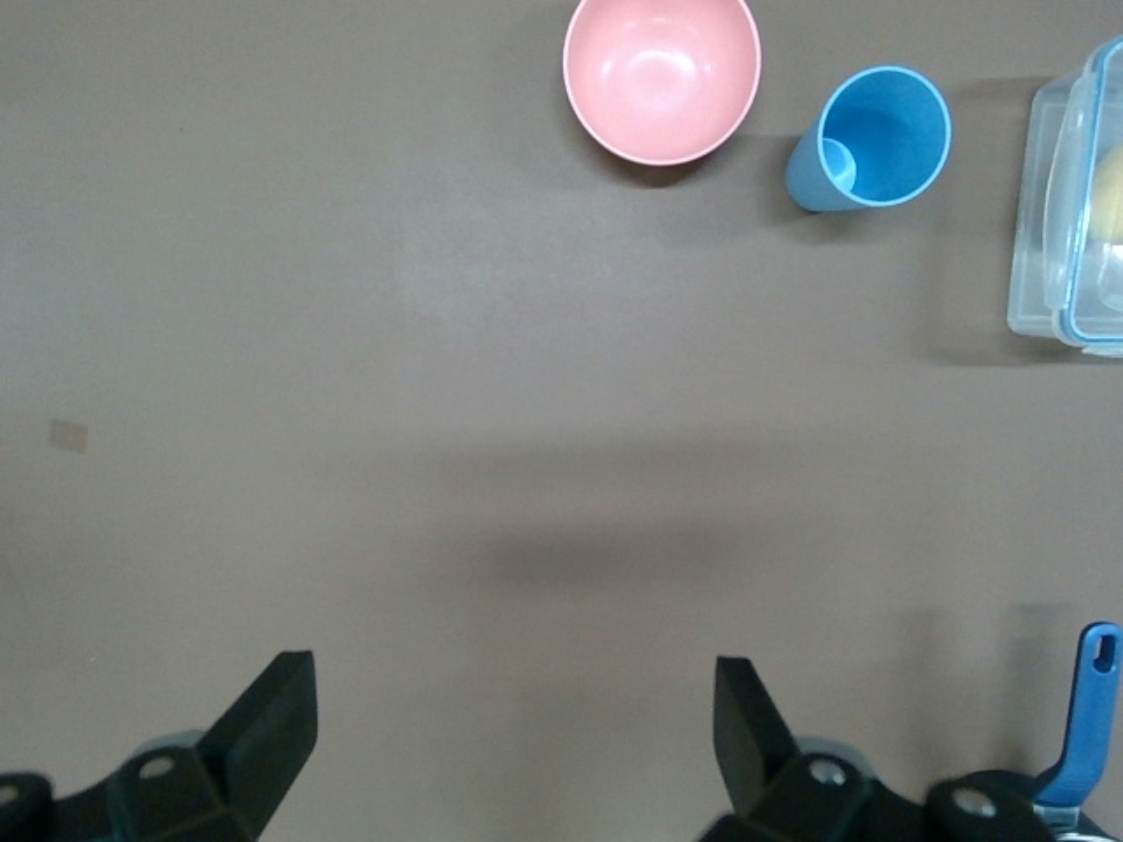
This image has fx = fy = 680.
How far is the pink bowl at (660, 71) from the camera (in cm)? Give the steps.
True span: about 13.1 cm
Opposite edges: (565, 82), (757, 82)
Apparent span = 757 - 565 = 192 px
Distance = focal length * true span / apparent span = 680 * 13.1 / 192 = 46.4 cm
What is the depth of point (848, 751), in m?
0.589
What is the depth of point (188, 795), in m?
0.100
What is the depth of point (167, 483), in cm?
55.4
